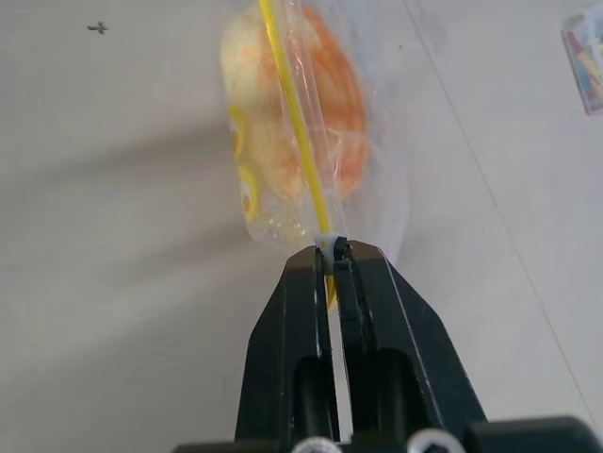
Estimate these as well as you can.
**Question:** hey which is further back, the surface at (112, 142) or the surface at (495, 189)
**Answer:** the surface at (495, 189)

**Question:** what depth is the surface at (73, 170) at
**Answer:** approximately 153mm

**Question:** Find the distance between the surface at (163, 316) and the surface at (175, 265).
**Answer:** approximately 22mm

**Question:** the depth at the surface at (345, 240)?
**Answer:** approximately 95mm

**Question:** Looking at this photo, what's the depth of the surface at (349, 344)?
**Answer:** approximately 67mm

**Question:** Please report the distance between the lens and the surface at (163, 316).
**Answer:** approximately 156mm

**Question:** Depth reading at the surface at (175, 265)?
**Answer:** approximately 162mm

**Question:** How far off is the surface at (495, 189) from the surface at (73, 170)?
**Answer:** approximately 260mm

